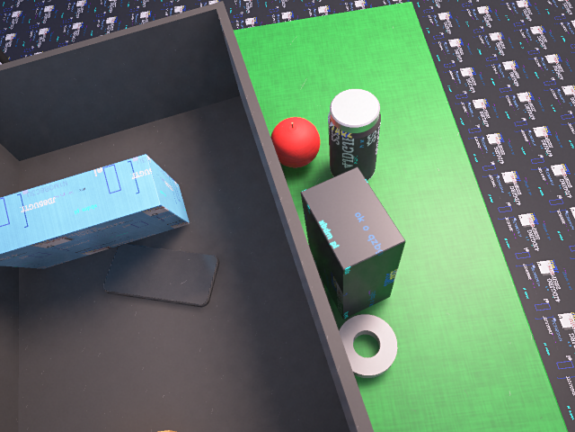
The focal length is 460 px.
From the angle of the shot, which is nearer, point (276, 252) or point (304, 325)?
point (304, 325)

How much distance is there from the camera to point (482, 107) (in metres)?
1.682

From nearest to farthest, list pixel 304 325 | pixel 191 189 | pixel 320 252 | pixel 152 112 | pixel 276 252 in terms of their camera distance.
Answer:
pixel 320 252, pixel 304 325, pixel 276 252, pixel 191 189, pixel 152 112

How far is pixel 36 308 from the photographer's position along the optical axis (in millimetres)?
620

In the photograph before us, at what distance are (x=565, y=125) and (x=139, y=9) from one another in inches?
73.97

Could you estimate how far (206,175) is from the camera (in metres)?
0.695

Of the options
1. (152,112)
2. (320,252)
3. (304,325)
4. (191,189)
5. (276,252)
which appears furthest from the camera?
(152,112)

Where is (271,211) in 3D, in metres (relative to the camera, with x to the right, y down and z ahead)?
(-0.022, -0.007, 0.654)

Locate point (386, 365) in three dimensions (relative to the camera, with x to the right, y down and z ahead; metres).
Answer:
(0.113, 0.171, 0.523)

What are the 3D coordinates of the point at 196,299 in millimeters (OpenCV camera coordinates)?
(-118, 108, 594)

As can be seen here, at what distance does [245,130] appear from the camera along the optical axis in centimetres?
72.8

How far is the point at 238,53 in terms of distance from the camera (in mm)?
573

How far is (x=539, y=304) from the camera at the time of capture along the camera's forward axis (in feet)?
4.353

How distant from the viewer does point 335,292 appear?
538 millimetres

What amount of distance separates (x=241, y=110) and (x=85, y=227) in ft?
1.120

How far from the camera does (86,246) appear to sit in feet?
1.941

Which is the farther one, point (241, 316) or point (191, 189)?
point (191, 189)

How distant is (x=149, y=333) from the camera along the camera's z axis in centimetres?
58.7

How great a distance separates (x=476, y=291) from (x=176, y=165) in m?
0.464

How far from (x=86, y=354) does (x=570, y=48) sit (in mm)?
1976

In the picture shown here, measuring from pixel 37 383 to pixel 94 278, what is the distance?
0.474 ft

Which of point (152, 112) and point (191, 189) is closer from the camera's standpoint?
point (191, 189)

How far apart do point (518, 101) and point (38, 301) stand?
1674 mm
